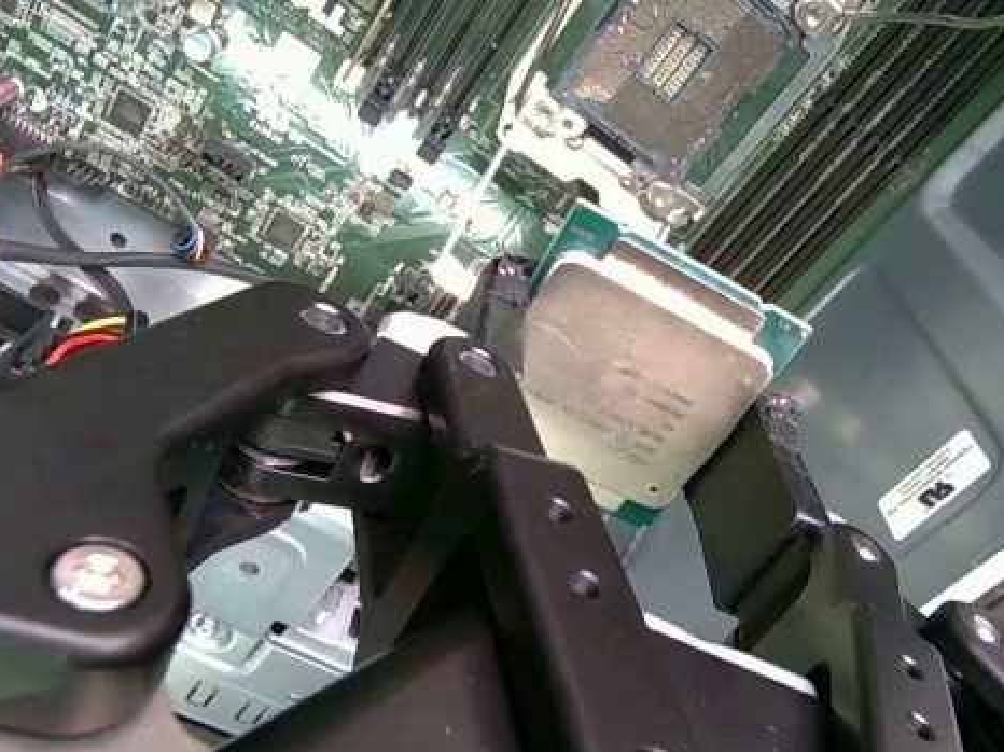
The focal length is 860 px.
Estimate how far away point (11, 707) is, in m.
0.057
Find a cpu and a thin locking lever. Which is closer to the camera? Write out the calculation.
Cpu: at (643, 382), depth: about 14.7 cm
Thin locking lever: at (933, 18), depth: about 25.0 cm
Comparison: 14.7 < 25.0
Answer: cpu
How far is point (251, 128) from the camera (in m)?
0.273
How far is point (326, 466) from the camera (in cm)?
10.7
